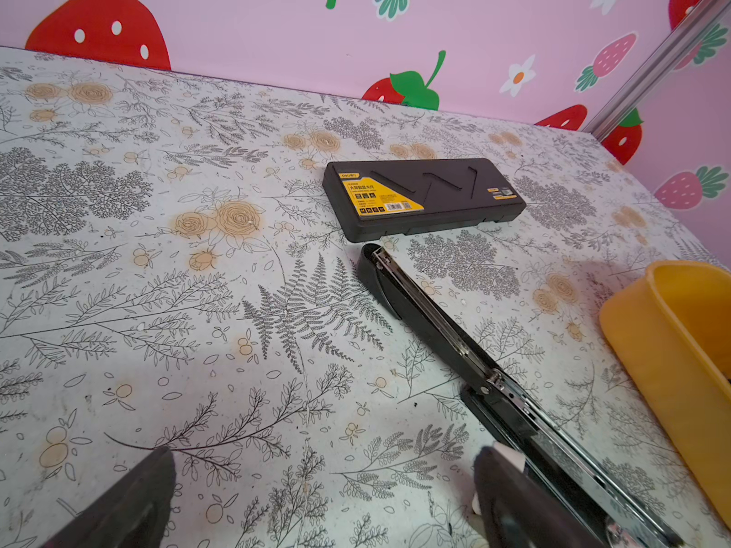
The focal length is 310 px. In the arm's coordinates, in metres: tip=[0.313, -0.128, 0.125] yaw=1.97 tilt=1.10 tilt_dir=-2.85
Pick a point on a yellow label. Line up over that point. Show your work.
Yellow label: pixel (374, 198)
Where the gripper would land: (281, 495)
Gap right in the image ~ 0.072 m
Gap up in the image ~ 0.239 m
Image right, in the arm's axes = (cos(yaw), sin(yaw)) = (cos(1.97), sin(1.97)) = (-0.389, 0.921)
Image up, in the arm's axes = (-sin(yaw), cos(yaw)) = (-0.921, -0.389)
Move = gap right * image right + gap up * image up = 0.072 * (-0.389, 0.921) + 0.239 * (-0.921, -0.389) = (-0.248, -0.027) m
Goal = tip + move = (0.313, -0.128) + (-0.248, -0.027) = (0.065, -0.155) m
Length of the move = sqrt((-0.248)**2 + (-0.027)**2) = 0.249 m
Lined up before the move (within 0.02 m)? 0.249 >= 0.02, so no
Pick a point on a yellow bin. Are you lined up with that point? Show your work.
Yellow bin: pixel (675, 343)
Where the gripper would land: (281, 495)
Gap right in the image ~ 0.324 m
Gap up in the image ~ 0.102 m
Image right, in the arm's axes = (cos(yaw), sin(yaw)) = (cos(1.97), sin(1.97)) = (-0.389, 0.921)
Image up, in the arm's axes = (-sin(yaw), cos(yaw)) = (-0.921, -0.389)
Move = gap right * image right + gap up * image up = 0.324 * (-0.389, 0.921) + 0.102 * (-0.921, -0.389) = (-0.220, 0.259) m
Goal = tip + move = (0.313, -0.128) + (-0.220, 0.259) = (0.093, 0.131) m
Length of the move = sqrt((-0.220)**2 + 0.259**2) = 0.340 m
Lined up (within 0.02 m)? 0.340 >= 0.02, so no
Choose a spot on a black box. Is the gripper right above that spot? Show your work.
Black box: pixel (405, 197)
Where the gripper would land: (281, 495)
Gap right in the image ~ 0.109 m
Gap up in the image ~ 0.253 m
Image right, in the arm's axes = (cos(yaw), sin(yaw)) = (cos(1.97), sin(1.97)) = (-0.389, 0.921)
Image up, in the arm's axes = (-sin(yaw), cos(yaw)) = (-0.921, -0.389)
Move = gap right * image right + gap up * image up = 0.109 * (-0.389, 0.921) + 0.253 * (-0.921, -0.389) = (-0.275, 0.002) m
Goal = tip + move = (0.313, -0.128) + (-0.275, 0.002) = (0.038, -0.126) m
Length of the move = sqrt((-0.275)**2 + 0.002**2) = 0.275 m
Lined up (within 0.02 m)? 0.275 >= 0.02, so no
